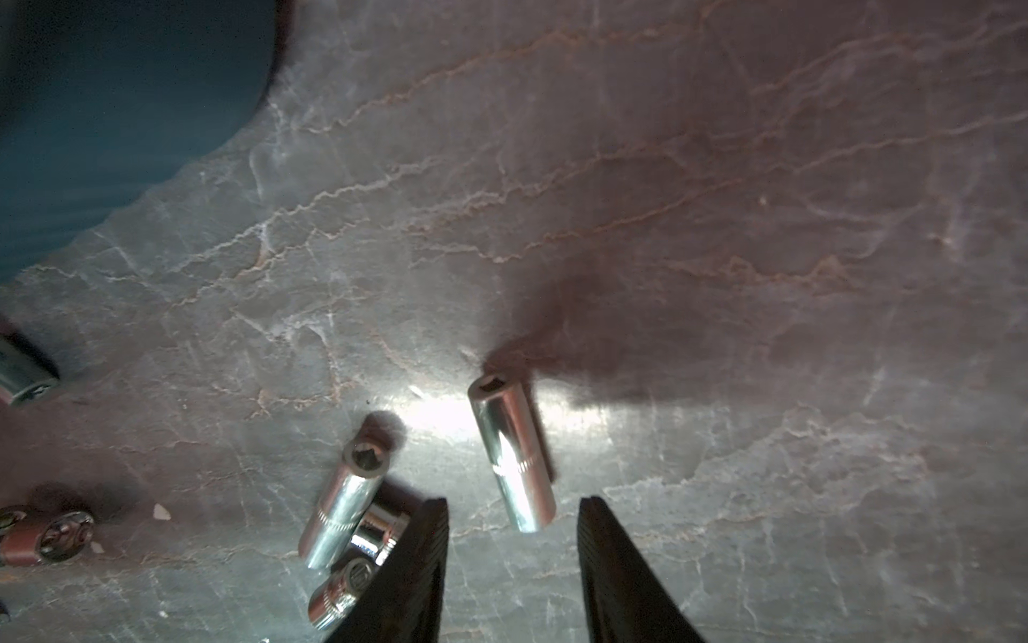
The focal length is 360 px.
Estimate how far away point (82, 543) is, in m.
0.160
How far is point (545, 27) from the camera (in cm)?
9.1
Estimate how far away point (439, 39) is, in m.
0.095
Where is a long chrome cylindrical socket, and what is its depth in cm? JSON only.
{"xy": [501, 409], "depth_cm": 10.9}
